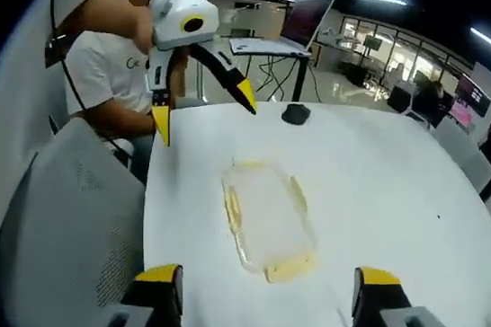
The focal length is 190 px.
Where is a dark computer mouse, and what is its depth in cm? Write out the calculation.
Pixel: (297, 113)
Edge pixels: (287, 108), (305, 120)
Size in the image = √((305 - 287)² + (120 - 108)²) = 22 px
Physical size ≈ 5.5 cm
Depth = focal length · physical size / size in the image = 190 · 5.5 / 22 = 47.5 cm
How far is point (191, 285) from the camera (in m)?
0.18
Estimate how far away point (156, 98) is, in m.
0.18
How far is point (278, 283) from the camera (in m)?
0.20
